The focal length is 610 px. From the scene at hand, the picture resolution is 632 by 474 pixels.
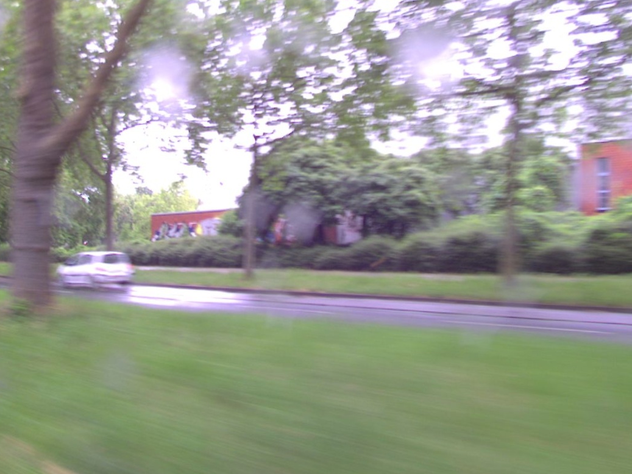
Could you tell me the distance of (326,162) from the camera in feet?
109

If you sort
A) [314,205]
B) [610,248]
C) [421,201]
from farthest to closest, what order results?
[314,205], [421,201], [610,248]

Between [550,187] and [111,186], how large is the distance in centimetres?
2138

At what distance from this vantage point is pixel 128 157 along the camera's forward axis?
35.0 m

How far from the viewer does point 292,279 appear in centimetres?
2077

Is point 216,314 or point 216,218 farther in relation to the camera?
point 216,218

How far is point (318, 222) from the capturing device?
1448 inches

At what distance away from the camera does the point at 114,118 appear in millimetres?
30308

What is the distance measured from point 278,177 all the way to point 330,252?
5.63 m

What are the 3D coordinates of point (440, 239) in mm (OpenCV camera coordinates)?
(5266, 85, 26265)

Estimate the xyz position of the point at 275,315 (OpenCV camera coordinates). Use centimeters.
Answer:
(-55, 103, 818)

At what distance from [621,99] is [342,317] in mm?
15826

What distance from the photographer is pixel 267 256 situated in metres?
32.5

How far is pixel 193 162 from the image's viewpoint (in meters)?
35.7

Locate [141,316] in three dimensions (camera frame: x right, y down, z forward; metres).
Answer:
(-2.31, 1.01, 7.83)

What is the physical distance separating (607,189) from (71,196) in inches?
1882

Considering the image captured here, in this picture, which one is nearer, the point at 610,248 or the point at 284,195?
the point at 610,248

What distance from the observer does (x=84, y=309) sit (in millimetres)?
8132

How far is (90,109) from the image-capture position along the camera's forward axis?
893 centimetres

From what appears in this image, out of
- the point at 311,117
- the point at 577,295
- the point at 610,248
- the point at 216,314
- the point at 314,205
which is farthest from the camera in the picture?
the point at 314,205

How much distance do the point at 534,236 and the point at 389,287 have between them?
29.5 ft

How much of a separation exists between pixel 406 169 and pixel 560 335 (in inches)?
997
